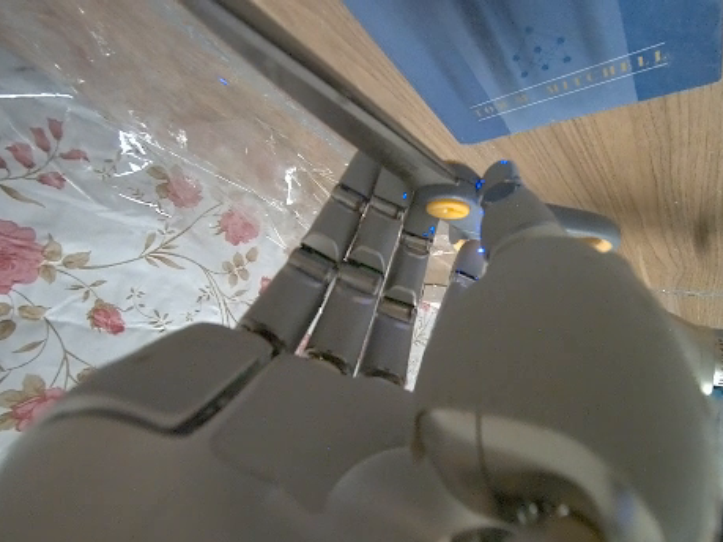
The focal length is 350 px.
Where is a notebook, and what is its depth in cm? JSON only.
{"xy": [564, 55], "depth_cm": 19.2}
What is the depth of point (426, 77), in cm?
22.9
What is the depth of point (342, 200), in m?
0.126
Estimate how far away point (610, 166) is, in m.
0.303
